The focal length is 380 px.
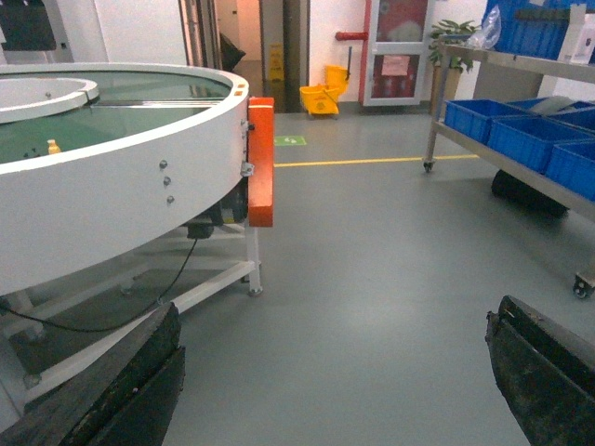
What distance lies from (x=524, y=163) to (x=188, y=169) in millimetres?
1744

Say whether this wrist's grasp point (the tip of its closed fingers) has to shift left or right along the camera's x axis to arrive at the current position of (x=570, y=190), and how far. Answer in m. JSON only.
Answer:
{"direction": "right", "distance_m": 1.169}

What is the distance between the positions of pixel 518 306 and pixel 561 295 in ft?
6.181

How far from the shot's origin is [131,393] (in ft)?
0.254

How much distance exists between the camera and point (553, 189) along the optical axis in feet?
5.644

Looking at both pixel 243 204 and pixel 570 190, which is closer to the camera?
pixel 243 204

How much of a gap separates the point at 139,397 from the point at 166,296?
1.574 metres

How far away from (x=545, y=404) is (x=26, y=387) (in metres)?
1.283

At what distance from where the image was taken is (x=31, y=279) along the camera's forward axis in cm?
72.3

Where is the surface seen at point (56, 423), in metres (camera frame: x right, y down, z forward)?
(-0.044, 0.034, 0.066)

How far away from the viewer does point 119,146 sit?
770mm

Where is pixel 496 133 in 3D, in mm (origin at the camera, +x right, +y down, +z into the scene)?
(1068, -551, 2100)

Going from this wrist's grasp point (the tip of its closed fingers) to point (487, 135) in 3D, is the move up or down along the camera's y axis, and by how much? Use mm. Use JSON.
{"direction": "up", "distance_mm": 589}

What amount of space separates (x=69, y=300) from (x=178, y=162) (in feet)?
2.807

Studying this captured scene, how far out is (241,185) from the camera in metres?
1.249

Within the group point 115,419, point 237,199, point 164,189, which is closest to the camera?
point 115,419

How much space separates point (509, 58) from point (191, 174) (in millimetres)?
1807

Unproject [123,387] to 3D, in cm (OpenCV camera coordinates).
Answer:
(-3.7, 3.1, 7.5)

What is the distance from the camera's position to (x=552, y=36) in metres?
1.796

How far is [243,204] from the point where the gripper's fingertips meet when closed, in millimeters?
1175

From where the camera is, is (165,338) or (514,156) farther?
(514,156)

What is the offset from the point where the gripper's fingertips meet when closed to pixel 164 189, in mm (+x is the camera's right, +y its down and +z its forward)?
(-338, -121, 772)

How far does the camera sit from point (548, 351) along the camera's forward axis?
0.080 meters

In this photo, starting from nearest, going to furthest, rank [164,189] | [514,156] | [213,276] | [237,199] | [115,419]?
[115,419], [164,189], [237,199], [213,276], [514,156]

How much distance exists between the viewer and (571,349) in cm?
8.6

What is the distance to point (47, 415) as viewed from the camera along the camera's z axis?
2.64 inches

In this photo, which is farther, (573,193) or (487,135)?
(487,135)
